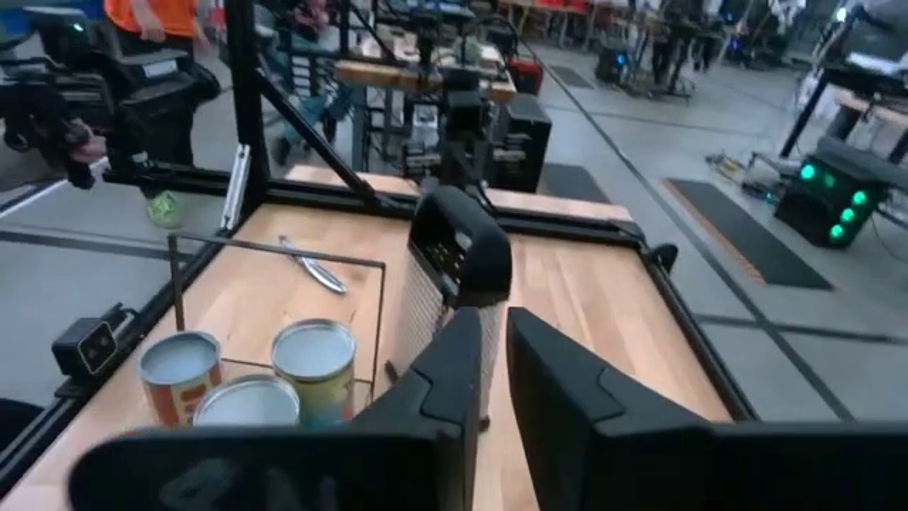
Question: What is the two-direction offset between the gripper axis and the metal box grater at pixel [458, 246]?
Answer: 0.007 m to the left; 0.080 m down

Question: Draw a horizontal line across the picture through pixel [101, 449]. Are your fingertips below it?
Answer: no

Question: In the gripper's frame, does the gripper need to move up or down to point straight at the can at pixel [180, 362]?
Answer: down

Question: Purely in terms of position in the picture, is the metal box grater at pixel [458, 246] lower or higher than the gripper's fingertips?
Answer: higher

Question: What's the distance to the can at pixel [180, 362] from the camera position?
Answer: 0.402 m

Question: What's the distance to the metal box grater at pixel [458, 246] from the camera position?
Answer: 0.404 m

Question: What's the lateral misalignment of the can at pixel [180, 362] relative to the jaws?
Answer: 0.252 m to the left

